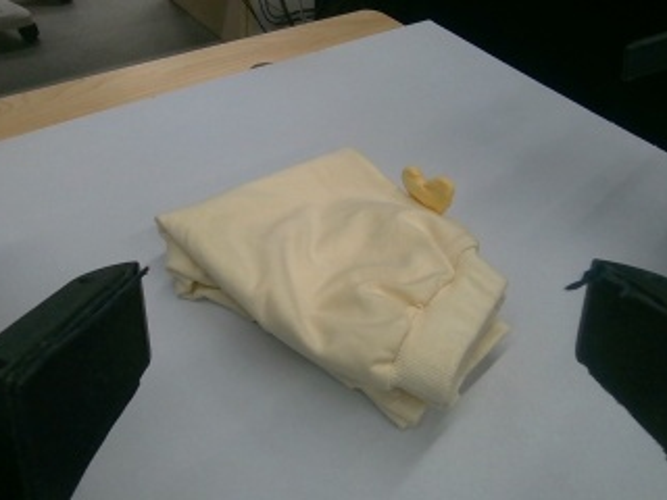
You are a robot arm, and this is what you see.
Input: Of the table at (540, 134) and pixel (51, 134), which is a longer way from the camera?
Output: The more distant is the table at (540, 134).
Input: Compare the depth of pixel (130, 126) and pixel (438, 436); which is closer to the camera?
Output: Pixel (438, 436) sits closer.
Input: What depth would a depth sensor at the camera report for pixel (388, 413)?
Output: Maybe 248 mm.
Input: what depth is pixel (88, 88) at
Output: Roughly 439 mm from the viewpoint.
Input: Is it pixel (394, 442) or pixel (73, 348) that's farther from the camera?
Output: Pixel (394, 442) is the farther one.
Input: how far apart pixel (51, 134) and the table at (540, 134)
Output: I'd say 459 mm.
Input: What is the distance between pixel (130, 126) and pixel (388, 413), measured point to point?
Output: Approximately 314 mm.
